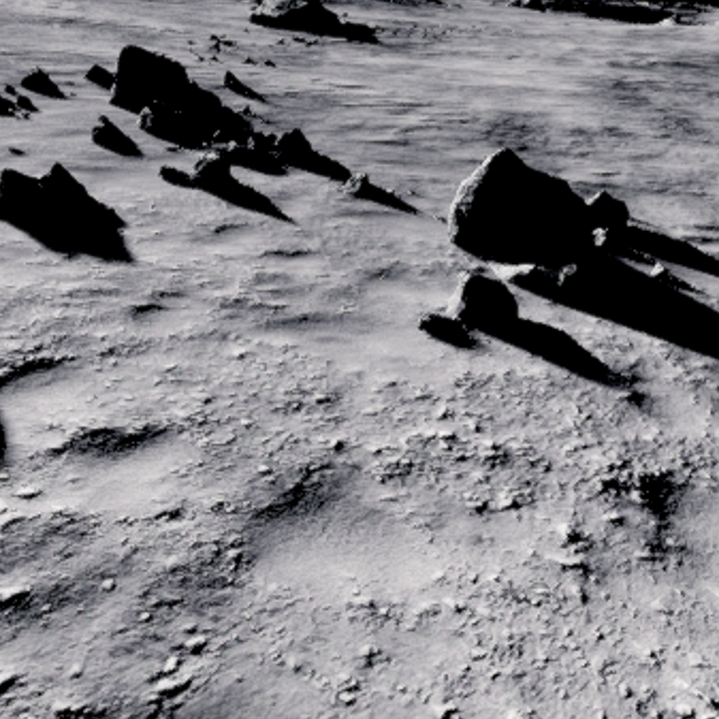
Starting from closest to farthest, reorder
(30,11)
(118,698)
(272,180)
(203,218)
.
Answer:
(118,698), (203,218), (272,180), (30,11)

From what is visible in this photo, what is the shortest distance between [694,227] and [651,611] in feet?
32.1

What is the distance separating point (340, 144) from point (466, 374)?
10.1m

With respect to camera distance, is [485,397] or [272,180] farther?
[272,180]

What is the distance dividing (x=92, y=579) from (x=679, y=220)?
11.5 metres

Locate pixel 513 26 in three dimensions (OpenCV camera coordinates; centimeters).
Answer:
(1540, -3354, 6555)

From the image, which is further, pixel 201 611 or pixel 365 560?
pixel 365 560

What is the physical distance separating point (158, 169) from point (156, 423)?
24.1 feet

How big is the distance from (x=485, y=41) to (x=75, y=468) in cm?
5051

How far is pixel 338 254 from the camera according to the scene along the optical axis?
797cm

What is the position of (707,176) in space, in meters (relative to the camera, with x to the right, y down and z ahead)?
(8.24, -4.40, 15.78)

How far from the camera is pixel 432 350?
5.82 m

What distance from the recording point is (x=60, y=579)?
2992 mm

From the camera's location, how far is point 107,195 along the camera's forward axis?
8.88 metres

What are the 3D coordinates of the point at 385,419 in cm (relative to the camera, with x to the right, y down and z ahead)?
(17, 38, 466)

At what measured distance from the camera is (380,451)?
4299 millimetres

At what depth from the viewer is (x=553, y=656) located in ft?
9.88

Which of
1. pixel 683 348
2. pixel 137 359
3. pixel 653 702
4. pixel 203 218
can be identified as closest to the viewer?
pixel 653 702

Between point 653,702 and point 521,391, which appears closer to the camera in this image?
point 653,702

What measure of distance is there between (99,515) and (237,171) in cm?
855

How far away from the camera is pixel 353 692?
270 centimetres

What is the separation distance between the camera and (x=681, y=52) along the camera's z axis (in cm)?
5463

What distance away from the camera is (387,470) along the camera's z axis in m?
4.11
